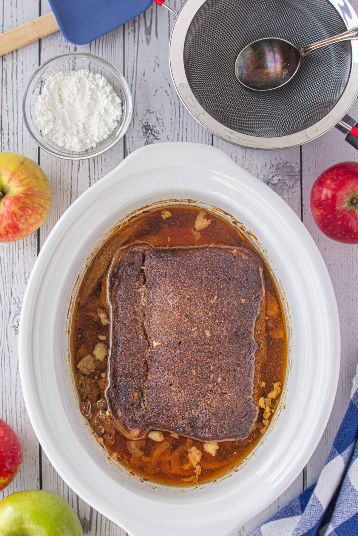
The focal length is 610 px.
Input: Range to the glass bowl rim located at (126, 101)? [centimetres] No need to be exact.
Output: Depth: 56 centimetres.
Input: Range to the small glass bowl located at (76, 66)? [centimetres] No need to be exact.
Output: Depth: 56 centimetres.
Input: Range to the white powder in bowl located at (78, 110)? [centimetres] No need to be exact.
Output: Depth: 55 centimetres.
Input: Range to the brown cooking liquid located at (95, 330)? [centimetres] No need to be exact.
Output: Depth: 55 centimetres.
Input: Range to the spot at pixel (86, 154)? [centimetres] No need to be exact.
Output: Depth: 56 centimetres.
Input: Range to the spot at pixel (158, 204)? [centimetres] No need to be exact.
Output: Depth: 54 centimetres.
